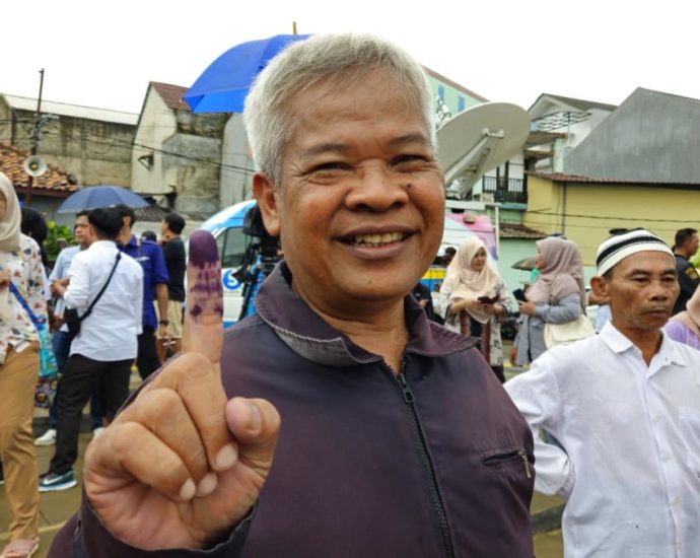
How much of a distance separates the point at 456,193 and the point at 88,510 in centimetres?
1008

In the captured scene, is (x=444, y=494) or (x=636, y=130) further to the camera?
(x=636, y=130)

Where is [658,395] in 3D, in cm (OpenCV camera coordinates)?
(114, 43, 237)

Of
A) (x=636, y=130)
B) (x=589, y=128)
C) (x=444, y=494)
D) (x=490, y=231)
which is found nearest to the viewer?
(x=444, y=494)

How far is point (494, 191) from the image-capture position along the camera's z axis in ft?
91.2

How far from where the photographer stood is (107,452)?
30.3 inches

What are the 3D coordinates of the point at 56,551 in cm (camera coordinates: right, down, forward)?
(-47, 44, 103)

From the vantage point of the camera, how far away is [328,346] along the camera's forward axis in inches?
48.3

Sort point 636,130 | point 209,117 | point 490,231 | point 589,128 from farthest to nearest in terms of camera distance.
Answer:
point 589,128, point 636,130, point 209,117, point 490,231

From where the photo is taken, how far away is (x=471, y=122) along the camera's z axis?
9.02 m

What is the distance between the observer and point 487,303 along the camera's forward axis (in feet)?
18.9

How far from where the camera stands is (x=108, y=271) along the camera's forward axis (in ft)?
14.7

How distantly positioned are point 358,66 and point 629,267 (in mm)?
1809

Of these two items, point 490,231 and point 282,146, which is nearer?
point 282,146

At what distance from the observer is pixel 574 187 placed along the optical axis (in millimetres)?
25922

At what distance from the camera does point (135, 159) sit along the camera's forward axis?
2591 cm

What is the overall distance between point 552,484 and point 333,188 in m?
1.63

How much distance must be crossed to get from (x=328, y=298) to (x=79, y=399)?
369 cm

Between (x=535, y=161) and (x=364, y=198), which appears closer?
(x=364, y=198)

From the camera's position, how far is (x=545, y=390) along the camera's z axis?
2482 millimetres

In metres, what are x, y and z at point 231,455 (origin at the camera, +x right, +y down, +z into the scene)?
(-0.15, 0.22, 0.79)

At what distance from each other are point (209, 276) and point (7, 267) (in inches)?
122

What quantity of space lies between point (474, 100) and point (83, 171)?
16037 mm
